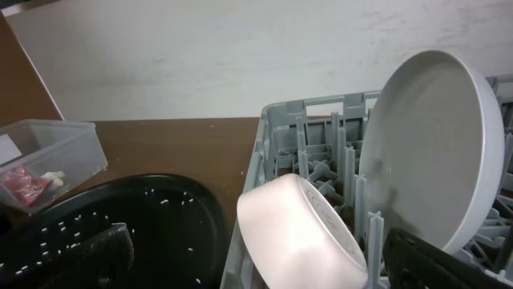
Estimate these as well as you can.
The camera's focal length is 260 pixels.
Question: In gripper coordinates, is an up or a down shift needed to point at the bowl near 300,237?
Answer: down

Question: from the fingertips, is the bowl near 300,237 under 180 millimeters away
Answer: yes

